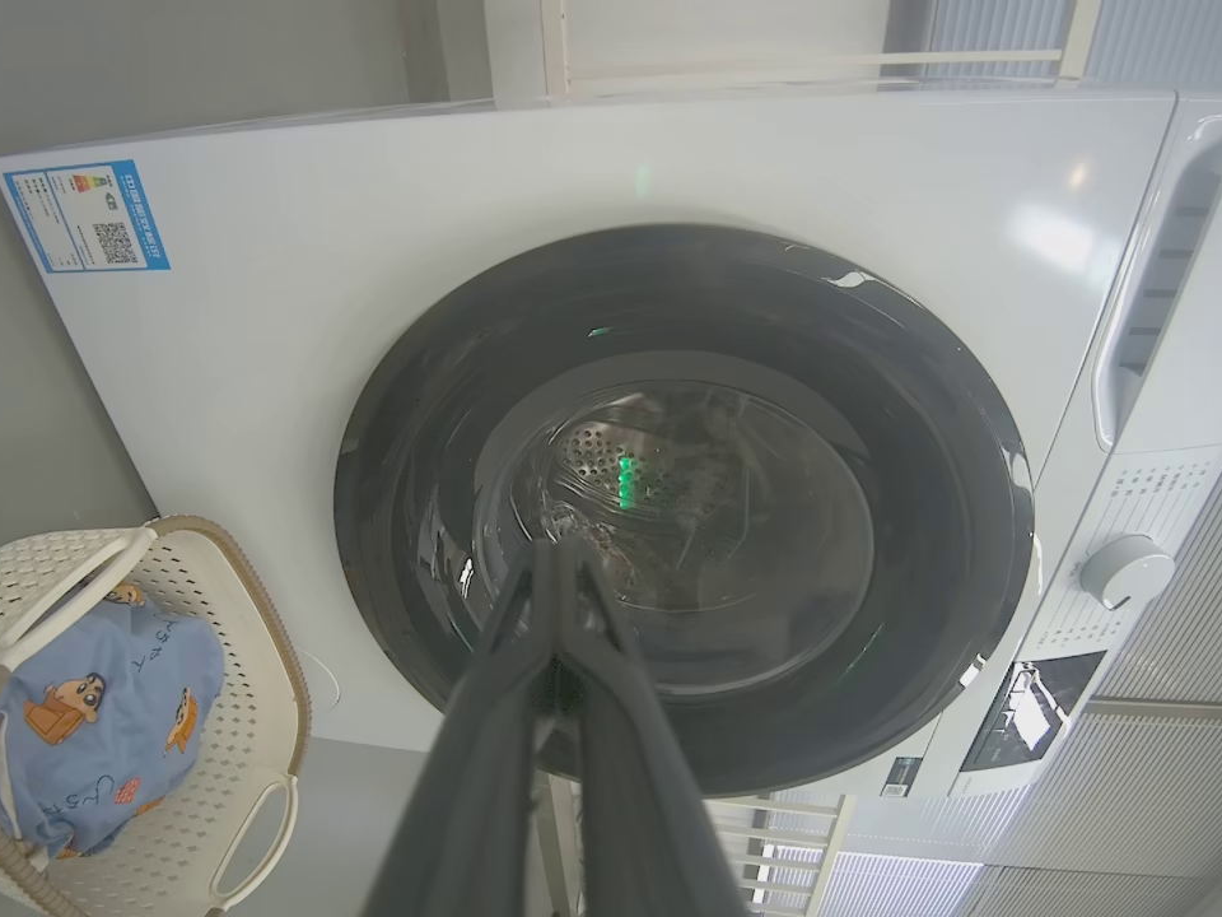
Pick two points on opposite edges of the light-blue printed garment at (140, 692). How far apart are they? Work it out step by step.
True span ≈ 16.4 cm
Opposite edges: (12, 796), (214, 633)
Span in the image = √((214 - 12)² + (796 - 633)²) = 260 px
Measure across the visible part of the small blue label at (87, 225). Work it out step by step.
True span ≈ 6.4 cm
Opposite edges: (81, 165), (93, 270)
Span in the image = √((93 - 81)² + (270 - 165)²) = 106 px
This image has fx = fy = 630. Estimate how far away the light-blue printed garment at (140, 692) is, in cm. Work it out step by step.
Depth = focal length × true span / span in the image = 630 × 16.4 / 260 = 39.7 cm
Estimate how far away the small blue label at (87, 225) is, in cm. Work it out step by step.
Depth = focal length × true span / span in the image = 630 × 6.4 / 106 = 38.0 cm
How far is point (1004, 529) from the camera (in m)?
0.36
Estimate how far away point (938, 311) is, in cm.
33.6
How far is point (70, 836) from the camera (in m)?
0.38
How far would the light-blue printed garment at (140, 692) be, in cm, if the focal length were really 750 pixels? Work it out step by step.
Depth = focal length × true span / span in the image = 750 × 16.4 / 260 = 47.3 cm
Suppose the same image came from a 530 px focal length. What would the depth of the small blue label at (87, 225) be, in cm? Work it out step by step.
Depth = focal length × true span / span in the image = 530 × 6.4 / 106 = 32.0 cm
